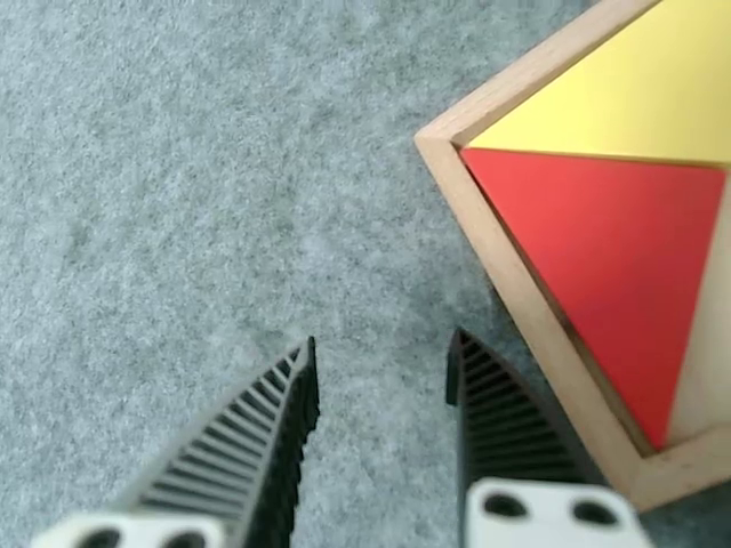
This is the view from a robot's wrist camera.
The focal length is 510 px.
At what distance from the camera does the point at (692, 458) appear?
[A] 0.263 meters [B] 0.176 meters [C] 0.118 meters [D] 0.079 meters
[C]
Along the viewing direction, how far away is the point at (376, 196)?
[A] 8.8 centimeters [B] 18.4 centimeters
[B]
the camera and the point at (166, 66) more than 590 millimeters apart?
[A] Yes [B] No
[B]
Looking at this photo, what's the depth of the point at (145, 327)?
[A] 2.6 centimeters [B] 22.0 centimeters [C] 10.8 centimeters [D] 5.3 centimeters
[B]
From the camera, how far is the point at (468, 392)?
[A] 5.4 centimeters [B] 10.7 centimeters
[B]
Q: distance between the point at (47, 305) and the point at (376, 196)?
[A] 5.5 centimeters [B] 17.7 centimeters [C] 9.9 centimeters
[B]
